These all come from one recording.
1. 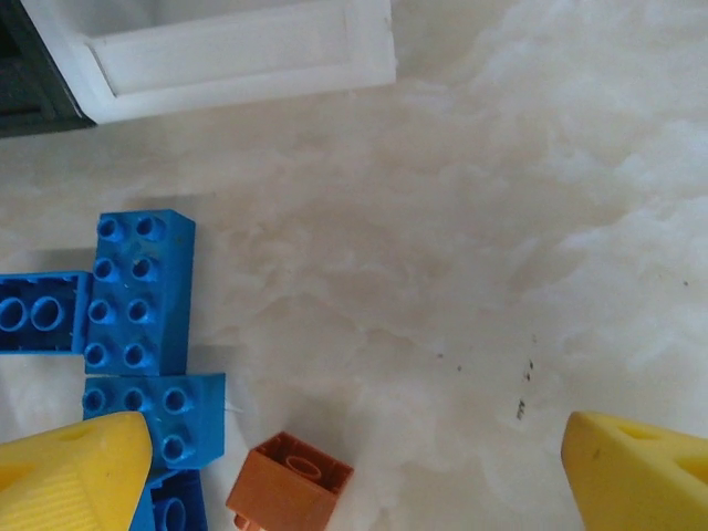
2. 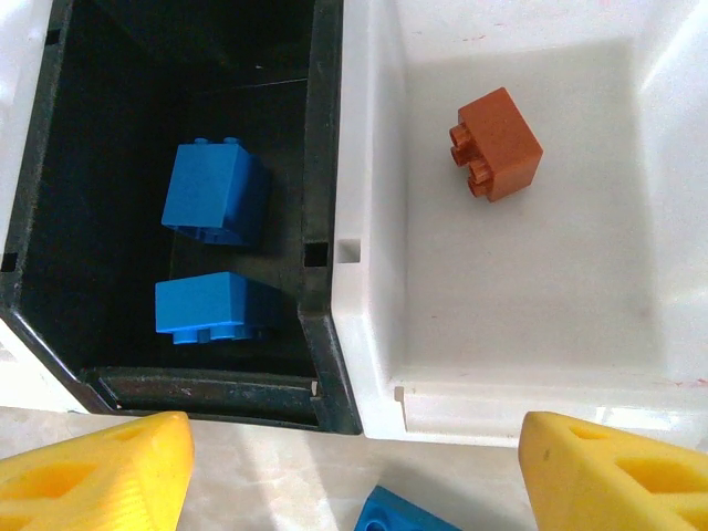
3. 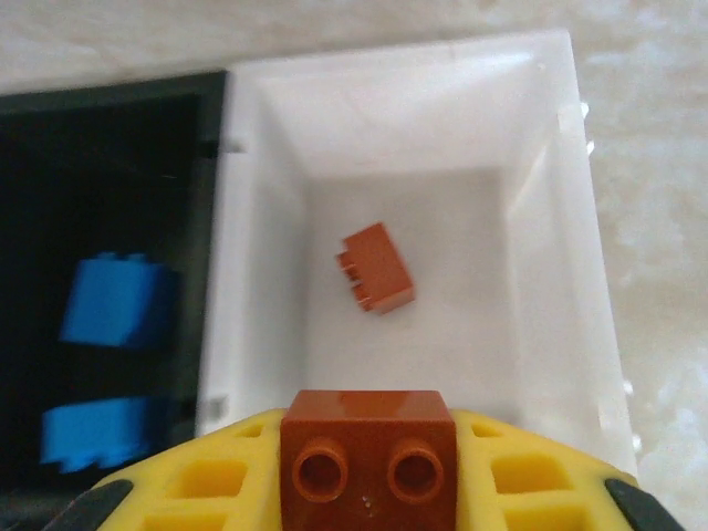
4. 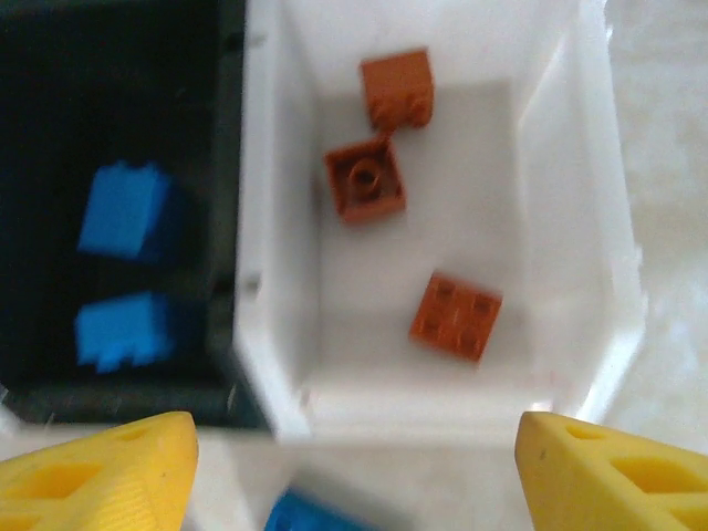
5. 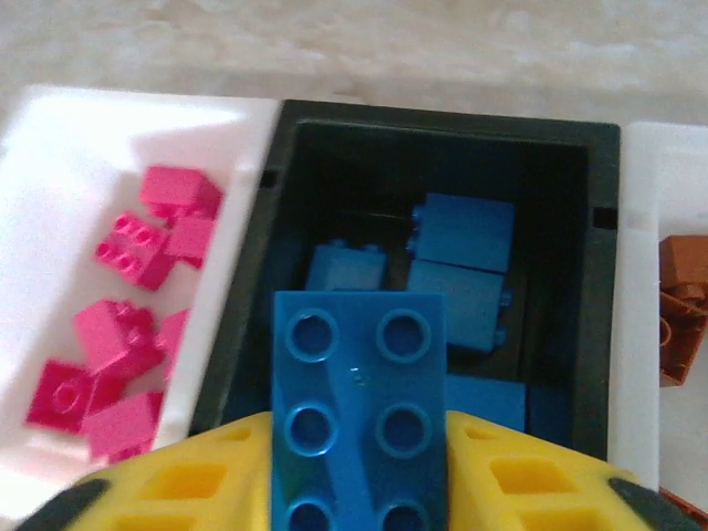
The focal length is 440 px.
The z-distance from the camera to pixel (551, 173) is 15.4cm.
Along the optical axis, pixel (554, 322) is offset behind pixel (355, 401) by 7.0cm.
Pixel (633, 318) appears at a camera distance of 12.3cm.
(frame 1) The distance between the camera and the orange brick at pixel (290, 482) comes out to 13.4cm.
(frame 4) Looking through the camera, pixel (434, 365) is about 20.1cm away.
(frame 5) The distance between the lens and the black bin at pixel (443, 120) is 15.3cm.
